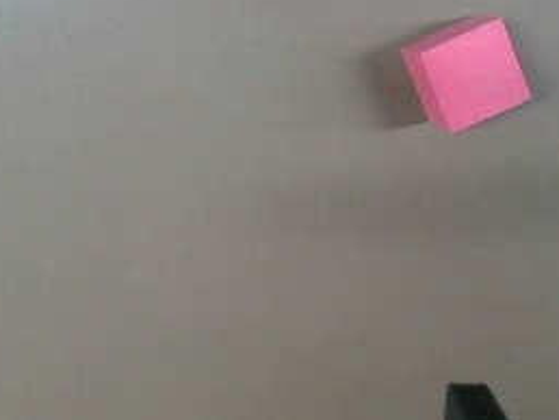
Estimate the true distance between the spot at pixel (102, 27) and the spot at pixel (430, 221). Use centimetres. -> Between the spot at pixel (102, 27) and the spot at pixel (430, 221), the distance is 28.2 cm.
What's the depth of the spot at pixel (430, 221) in this frame (centimetres)? -> From the viewpoint of this photo, the spot at pixel (430, 221) is 64.1 cm away.
What depth does the camera see the spot at pixel (282, 126) at (centimetres)? -> The z-distance from the camera to the spot at pixel (282, 126) is 61.5 cm.
Quick one: depth of the spot at pixel (176, 98) (centimetres)? -> From where the picture was taken, the spot at pixel (176, 98) is about 60.5 cm away.
What's the distance to the spot at pixel (102, 27) from the camera position (centimetres)? -> The z-distance from the camera to the spot at pixel (102, 27) is 58.8 cm.
